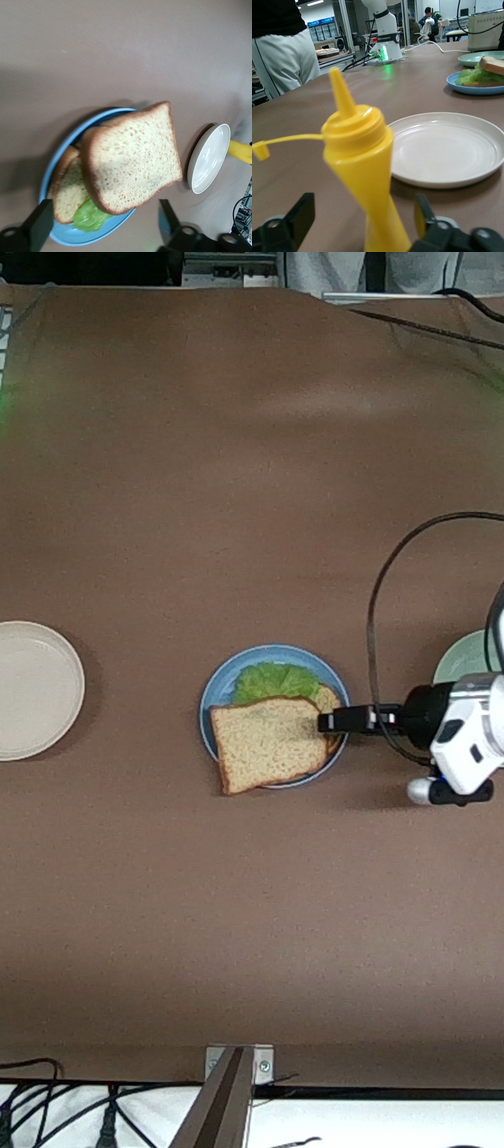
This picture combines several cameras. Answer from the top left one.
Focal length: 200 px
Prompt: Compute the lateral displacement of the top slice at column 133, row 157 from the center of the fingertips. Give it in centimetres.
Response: Approximately 2.6 centimetres right.

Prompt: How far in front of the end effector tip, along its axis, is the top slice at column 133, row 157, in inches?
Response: About 2.6 inches along the axis.

